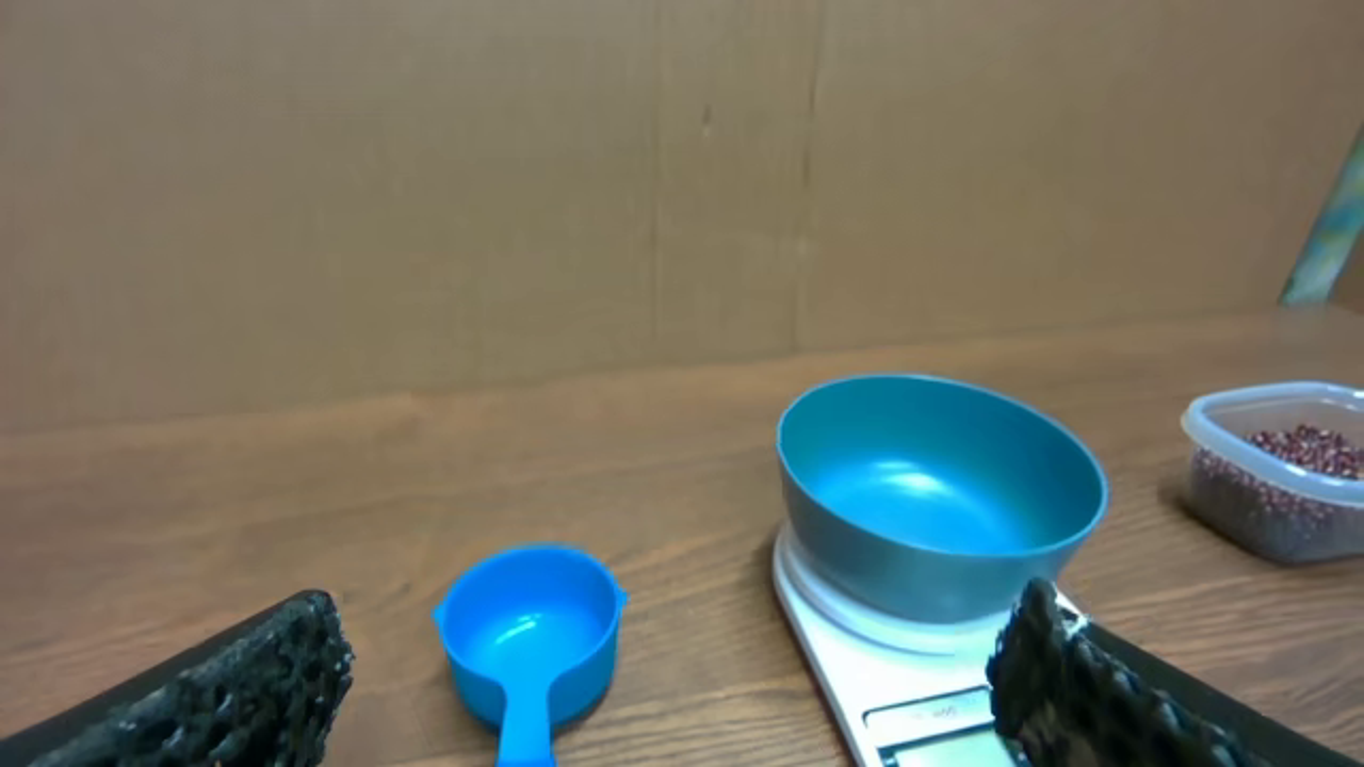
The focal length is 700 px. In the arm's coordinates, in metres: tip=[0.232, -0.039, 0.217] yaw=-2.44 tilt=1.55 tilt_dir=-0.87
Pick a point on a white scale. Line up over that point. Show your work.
White scale: pixel (898, 667)
Where the gripper would land: below the picture
Gap right in the picture ~ 0.113 m
Gap up in the picture ~ 0.172 m
Picture right, in the arm's axes = (cos(yaw), sin(yaw)) = (cos(-2.44), sin(-2.44)) = (-0.764, -0.645)
Picture up, in the arm's axes = (-sin(yaw), cos(yaw)) = (0.645, -0.764)
Move = gap right * picture right + gap up * picture up = 0.113 * (-0.764, -0.645) + 0.172 * (0.645, -0.764) = (0.025, -0.204) m
Target = tip + move = (0.232, -0.039) + (0.025, -0.204) = (0.257, -0.243) m
Length of the move = sqrt(0.025**2 + (-0.204)**2) = 0.206 m
Lined up already (within 0.02 m)? 0.206 >= 0.02, so no
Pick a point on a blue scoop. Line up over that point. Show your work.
Blue scoop: pixel (527, 614)
Where the gripper would land: below the picture
Gap right in the picture ~ -0.079 m
Gap up in the picture ~ 0.211 m
Picture right, in the arm's axes = (cos(yaw), sin(yaw)) = (cos(-2.44), sin(-2.44)) = (-0.764, -0.645)
Picture up, in the arm's axes = (-sin(yaw), cos(yaw)) = (0.645, -0.764)
Move = gap right * picture right + gap up * picture up = -0.079 * (-0.764, -0.645) + 0.211 * (0.645, -0.764) = (0.196, -0.110) m
Target = tip + move = (0.232, -0.039) + (0.196, -0.110) = (0.428, -0.149) m
Length of the move = sqrt(0.196**2 + (-0.110)**2) = 0.225 m
Lined up already (within 0.02 m)? 0.225 >= 0.02, so no
